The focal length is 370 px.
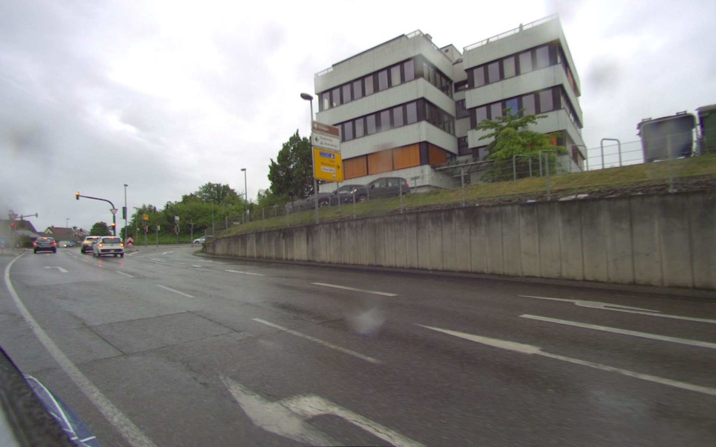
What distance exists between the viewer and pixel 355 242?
14970mm

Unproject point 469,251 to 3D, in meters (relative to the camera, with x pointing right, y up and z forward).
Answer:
(3.54, -0.87, 11.28)

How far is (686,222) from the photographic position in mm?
7705

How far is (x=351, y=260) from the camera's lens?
49.8ft

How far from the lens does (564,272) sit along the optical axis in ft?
30.7

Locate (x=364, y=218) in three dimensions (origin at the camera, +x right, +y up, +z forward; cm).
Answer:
(49, 13, 1519)

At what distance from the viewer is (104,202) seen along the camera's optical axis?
43.7 meters

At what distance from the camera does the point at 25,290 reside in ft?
32.8

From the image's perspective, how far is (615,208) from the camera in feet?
28.2

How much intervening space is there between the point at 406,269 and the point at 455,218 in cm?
259

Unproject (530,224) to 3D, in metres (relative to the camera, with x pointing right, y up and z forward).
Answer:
(4.80, -0.05, 10.01)

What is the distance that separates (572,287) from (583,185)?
317cm

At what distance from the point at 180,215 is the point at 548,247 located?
81322 mm

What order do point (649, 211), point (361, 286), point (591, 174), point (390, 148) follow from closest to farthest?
point (649, 211)
point (591, 174)
point (361, 286)
point (390, 148)

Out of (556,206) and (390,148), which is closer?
(556,206)

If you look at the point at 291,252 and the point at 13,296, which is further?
the point at 291,252

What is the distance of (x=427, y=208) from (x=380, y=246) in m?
2.26

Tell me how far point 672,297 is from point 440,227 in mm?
5972

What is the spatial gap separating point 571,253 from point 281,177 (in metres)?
31.9

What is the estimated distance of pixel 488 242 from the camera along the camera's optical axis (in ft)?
35.7

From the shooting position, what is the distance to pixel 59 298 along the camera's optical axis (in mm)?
8568

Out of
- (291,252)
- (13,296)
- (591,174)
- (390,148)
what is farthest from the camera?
(390,148)

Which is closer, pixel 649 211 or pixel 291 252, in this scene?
pixel 649 211
